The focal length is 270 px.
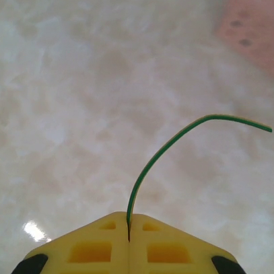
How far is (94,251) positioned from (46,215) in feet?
0.599

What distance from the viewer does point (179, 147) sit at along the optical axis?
245mm

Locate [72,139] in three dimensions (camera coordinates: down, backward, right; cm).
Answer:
(0.2, -24.5, -6.0)

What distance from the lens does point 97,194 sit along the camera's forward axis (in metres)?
0.240

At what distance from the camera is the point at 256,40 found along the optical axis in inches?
8.60

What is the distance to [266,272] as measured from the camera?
9.17 inches

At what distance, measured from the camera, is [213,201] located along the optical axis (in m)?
0.240

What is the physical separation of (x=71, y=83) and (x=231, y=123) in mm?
155

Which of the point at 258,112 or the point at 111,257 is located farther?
the point at 258,112

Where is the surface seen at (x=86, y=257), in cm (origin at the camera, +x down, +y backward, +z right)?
(3.4, -7.4, -1.4)

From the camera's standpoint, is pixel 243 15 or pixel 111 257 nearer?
pixel 111 257

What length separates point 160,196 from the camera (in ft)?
0.787

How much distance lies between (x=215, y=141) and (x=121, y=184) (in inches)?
3.73

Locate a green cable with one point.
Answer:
[177, 136]

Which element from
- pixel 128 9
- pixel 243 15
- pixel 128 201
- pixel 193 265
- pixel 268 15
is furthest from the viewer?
pixel 128 9

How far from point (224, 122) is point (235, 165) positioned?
40mm

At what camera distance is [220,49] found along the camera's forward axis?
0.256 meters

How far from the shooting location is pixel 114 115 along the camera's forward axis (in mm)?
248
